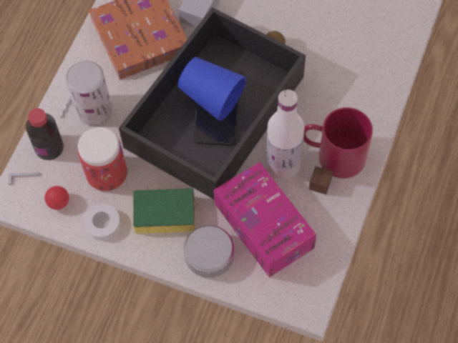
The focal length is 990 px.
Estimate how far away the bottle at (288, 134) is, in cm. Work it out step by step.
Real size ≈ 5.8 cm
Endpoints: (268, 133), (303, 135)
Size in the image = √((303 − 268)² + (135 − 133)²) = 35 px
Depth = focal length × real size ÷ size in the image = 990 × 5.8 ÷ 35 = 164.1 cm
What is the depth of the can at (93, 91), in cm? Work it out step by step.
Real size ≈ 6.3 cm
Endpoints: (72, 98), (107, 87)
Size in the image = √((107 − 72)² + (98 − 87)²) = 37 px
Depth = focal length × real size ÷ size in the image = 990 × 6.3 ÷ 37 = 168.6 cm
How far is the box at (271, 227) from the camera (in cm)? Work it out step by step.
Real size ≈ 17.5 cm
Endpoints: (234, 177), (296, 260)
Size in the image = √((296 − 234)² + (260 − 177)²) = 104 px
Depth = focal length × real size ÷ size in the image = 990 × 17.5 ÷ 104 = 166.6 cm
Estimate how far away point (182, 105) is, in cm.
180.6
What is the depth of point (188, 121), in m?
1.790
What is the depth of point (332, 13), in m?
1.894
